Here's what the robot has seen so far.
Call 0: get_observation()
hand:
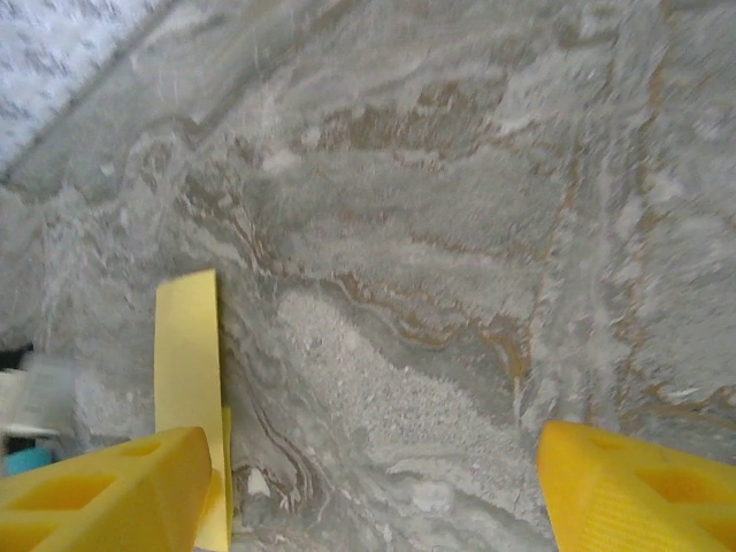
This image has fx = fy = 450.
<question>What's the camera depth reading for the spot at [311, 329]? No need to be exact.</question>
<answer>About 11 inches from the camera.</answer>
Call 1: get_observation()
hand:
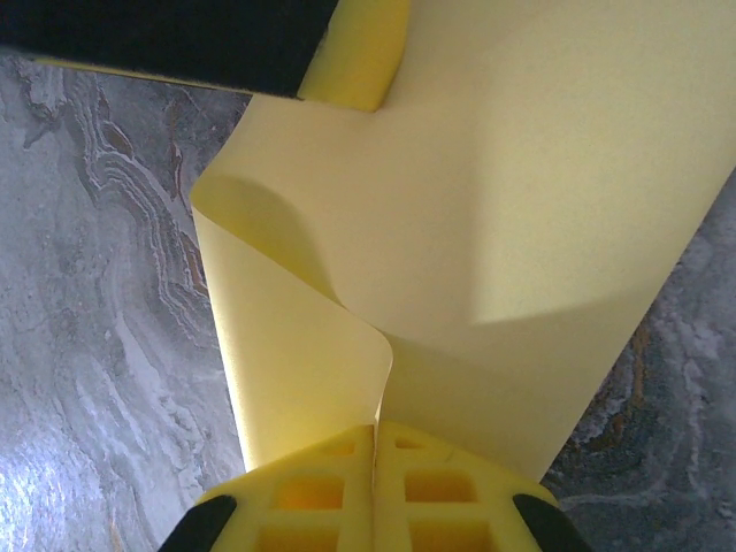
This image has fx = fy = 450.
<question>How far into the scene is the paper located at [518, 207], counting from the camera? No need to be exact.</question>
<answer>Looks like 3 inches.</answer>
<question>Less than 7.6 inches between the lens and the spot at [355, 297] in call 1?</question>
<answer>Yes.</answer>
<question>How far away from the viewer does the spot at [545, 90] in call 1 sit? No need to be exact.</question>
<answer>Looks like 3 inches.</answer>
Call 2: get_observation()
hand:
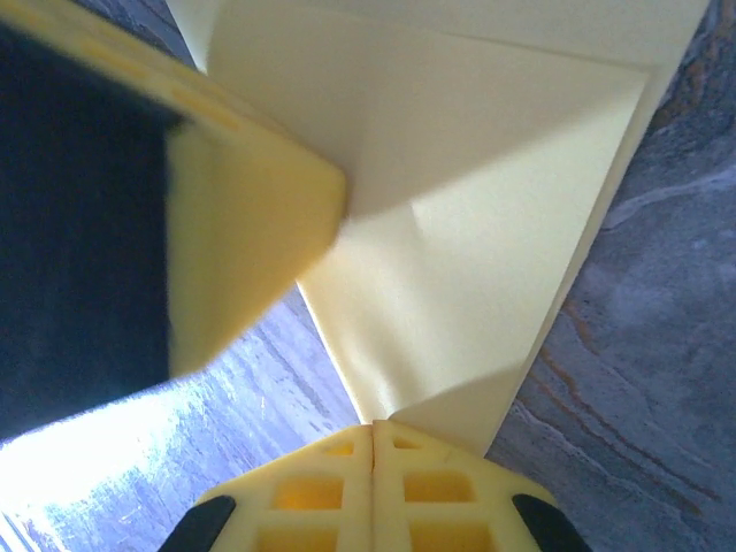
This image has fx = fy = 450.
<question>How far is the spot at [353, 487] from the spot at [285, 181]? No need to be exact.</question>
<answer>They're about 2 inches apart.</answer>
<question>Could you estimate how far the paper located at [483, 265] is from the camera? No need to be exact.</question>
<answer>3 inches from the camera.</answer>
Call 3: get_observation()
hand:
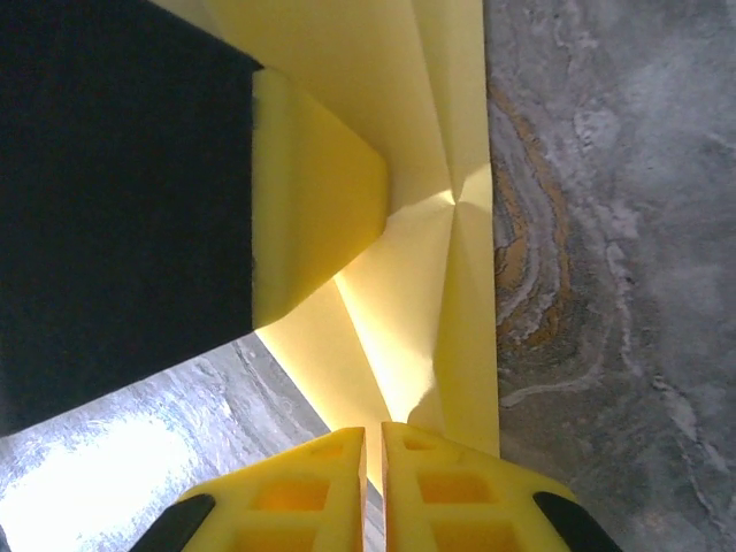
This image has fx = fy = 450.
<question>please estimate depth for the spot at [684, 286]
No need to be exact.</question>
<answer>Looks like 3 inches.</answer>
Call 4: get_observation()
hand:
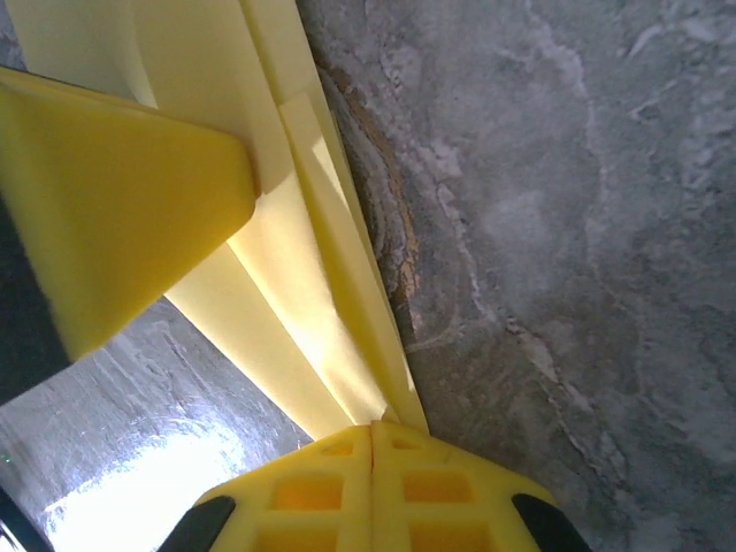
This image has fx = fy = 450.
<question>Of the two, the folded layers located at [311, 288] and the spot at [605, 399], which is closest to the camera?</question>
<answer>The spot at [605, 399], I think.</answer>
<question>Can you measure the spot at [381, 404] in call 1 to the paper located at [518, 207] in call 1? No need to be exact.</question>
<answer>Best guess: 2 inches.</answer>
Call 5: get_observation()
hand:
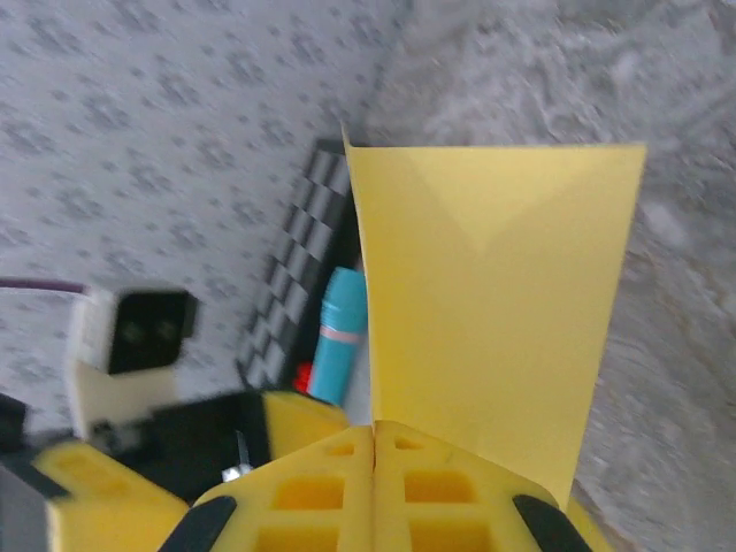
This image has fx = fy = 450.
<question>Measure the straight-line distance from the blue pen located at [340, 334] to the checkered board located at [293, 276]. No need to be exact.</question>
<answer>Around 6 inches, point to point.</answer>
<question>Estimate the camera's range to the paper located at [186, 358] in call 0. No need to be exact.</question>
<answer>The paper located at [186, 358] in call 0 sits about 14 inches away.</answer>
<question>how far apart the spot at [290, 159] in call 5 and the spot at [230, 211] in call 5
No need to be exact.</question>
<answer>approx 4 inches</answer>
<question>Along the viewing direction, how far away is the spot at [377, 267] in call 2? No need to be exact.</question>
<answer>It's roughly 3 inches from the lens.</answer>
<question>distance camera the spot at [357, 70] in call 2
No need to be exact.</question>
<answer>3 inches from the camera.</answer>
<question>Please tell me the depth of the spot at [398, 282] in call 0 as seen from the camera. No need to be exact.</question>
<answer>Roughly 10 inches.</answer>
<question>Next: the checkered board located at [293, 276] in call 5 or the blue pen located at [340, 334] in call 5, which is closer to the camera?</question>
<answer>The blue pen, I think.</answer>
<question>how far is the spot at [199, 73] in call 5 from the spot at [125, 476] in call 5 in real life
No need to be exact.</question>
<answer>roughly 21 inches</answer>
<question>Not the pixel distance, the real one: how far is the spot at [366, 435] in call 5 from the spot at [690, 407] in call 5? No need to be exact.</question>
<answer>I get 8 inches.</answer>
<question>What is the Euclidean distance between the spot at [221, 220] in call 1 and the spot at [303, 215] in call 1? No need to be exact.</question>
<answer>Approximately 1 inch.</answer>
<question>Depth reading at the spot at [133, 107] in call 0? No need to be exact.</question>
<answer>Looks like 17 inches.</answer>
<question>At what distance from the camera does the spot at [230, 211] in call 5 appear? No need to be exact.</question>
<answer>About 24 inches from the camera.</answer>
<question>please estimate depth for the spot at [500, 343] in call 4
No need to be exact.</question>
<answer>The camera is 3 inches from the spot at [500, 343] in call 4.</answer>
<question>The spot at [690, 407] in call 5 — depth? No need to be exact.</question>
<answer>8 inches.</answer>
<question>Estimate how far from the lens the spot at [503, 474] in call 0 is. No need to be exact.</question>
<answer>It's about 8 inches away.</answer>
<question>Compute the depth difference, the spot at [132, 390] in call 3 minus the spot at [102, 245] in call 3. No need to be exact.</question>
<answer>That's about 4 inches.</answer>
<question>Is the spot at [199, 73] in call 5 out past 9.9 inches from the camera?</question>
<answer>Yes.</answer>
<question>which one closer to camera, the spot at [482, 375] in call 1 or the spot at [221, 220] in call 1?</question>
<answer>I'd say the spot at [482, 375] in call 1.</answer>
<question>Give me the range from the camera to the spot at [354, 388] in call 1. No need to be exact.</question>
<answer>4 inches from the camera.</answer>
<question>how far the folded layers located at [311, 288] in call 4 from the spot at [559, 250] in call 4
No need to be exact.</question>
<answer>They're about 2 inches apart.</answer>
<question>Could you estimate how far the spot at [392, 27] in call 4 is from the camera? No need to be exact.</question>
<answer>Close to 3 inches.</answer>
